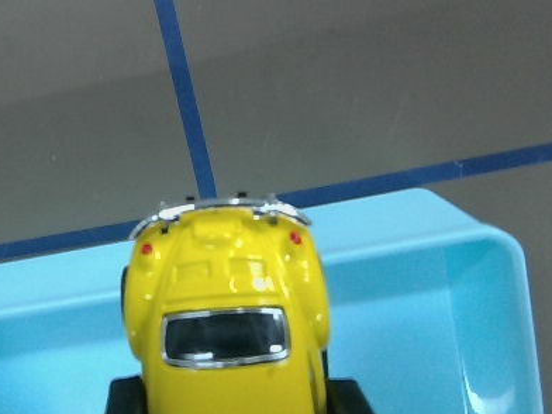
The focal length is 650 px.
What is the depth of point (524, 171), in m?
0.34
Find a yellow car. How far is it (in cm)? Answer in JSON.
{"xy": [226, 292], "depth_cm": 14.4}
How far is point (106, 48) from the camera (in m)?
0.36
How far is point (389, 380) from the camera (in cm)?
38.2
